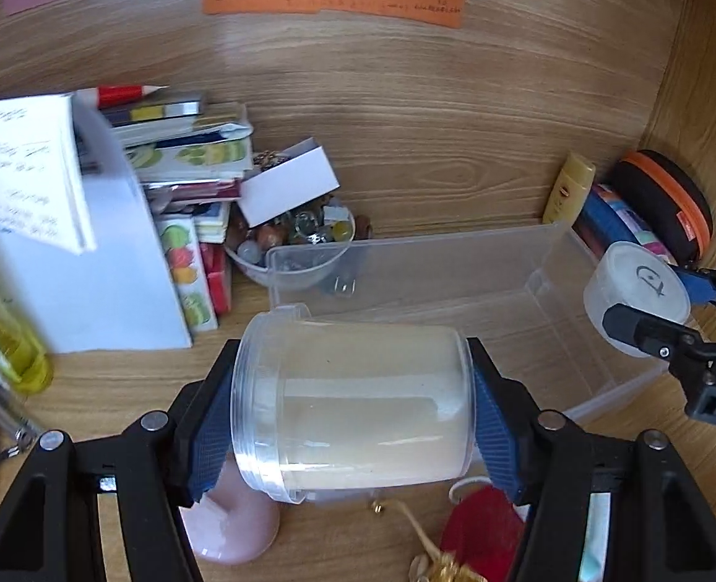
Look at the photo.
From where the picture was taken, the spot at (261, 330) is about 11 centimetres away.
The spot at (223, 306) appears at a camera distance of 28 centimetres.
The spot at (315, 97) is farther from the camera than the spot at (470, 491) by 6 centimetres.
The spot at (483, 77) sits 30 centimetres from the camera.
